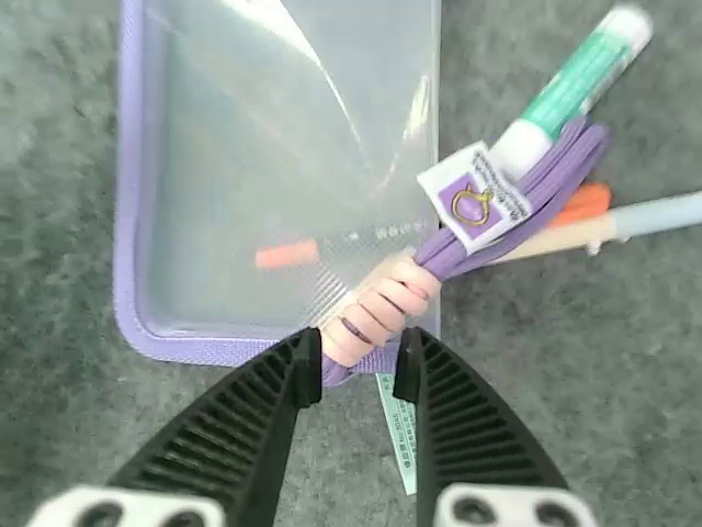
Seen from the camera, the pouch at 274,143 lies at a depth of 21 cm.
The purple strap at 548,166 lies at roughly 18 cm from the camera.
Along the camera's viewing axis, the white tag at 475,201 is 15 cm out.
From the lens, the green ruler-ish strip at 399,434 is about 20 cm away.
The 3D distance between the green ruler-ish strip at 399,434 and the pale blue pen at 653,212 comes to 13 cm.
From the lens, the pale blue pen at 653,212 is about 20 cm away.
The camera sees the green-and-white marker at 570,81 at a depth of 19 cm.
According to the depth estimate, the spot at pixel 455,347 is 20 cm from the camera.
